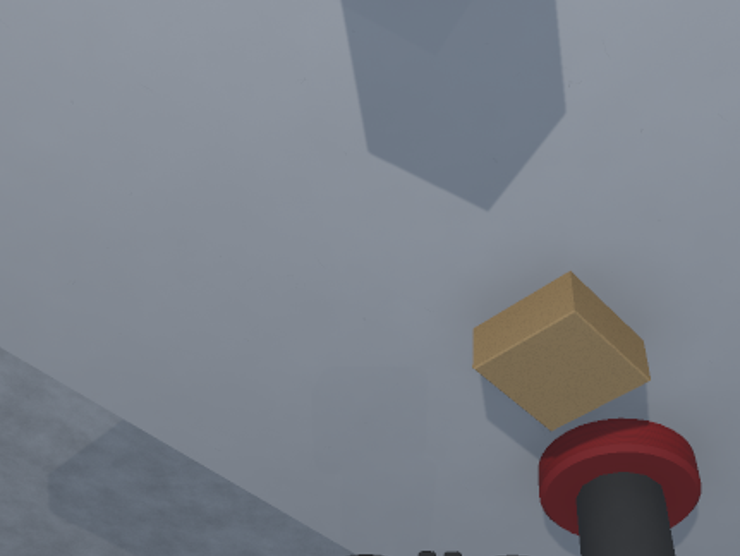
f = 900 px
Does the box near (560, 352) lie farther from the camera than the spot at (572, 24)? yes
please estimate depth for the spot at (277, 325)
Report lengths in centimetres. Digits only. 45.9
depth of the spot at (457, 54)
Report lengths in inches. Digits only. 13.6
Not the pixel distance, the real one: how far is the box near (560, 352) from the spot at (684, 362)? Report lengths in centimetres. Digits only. 8.1
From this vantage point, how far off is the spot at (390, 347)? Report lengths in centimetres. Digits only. 46.2
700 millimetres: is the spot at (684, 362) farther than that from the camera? no
